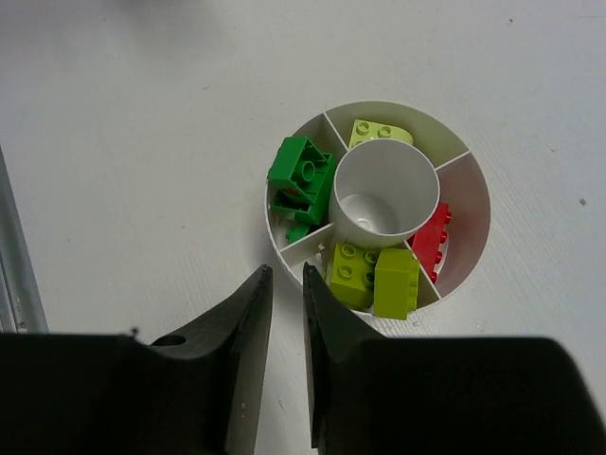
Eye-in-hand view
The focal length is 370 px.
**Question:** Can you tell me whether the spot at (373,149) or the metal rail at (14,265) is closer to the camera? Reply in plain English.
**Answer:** Should be the spot at (373,149).

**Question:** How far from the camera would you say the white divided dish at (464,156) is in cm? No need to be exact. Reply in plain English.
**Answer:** Estimated at 25 cm.

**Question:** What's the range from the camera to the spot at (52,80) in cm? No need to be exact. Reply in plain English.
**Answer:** Somewhere near 37 cm.

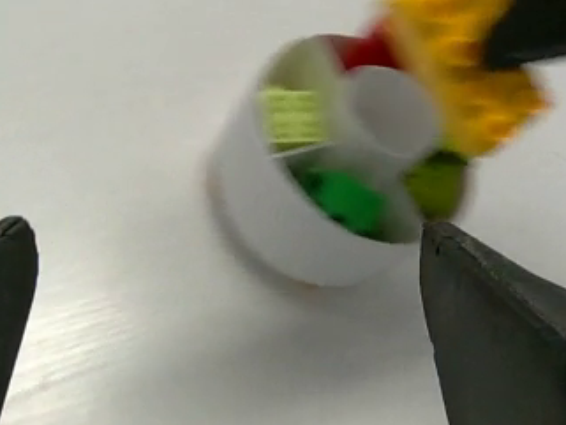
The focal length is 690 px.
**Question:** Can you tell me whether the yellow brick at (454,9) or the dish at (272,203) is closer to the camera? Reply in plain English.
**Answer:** Should be the yellow brick.

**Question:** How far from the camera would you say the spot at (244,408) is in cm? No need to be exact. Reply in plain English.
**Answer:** Estimated at 41 cm.

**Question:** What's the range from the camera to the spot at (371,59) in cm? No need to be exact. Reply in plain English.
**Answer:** Somewhere near 44 cm.

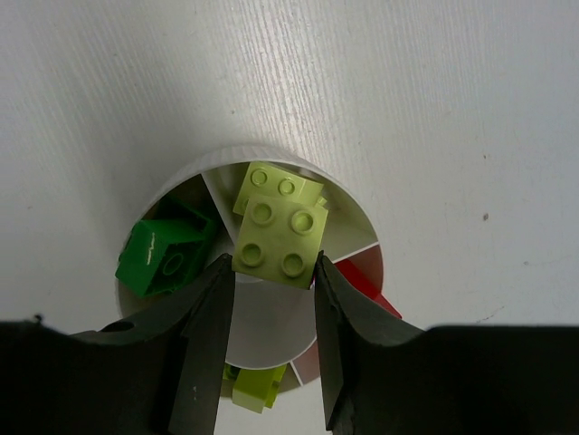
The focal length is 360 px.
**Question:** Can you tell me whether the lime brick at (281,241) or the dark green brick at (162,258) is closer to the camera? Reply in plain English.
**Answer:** Should be the lime brick.

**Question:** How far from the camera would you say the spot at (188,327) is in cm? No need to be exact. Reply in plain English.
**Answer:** Estimated at 8 cm.

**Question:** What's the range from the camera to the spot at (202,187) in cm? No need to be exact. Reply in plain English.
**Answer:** Somewhere near 20 cm.

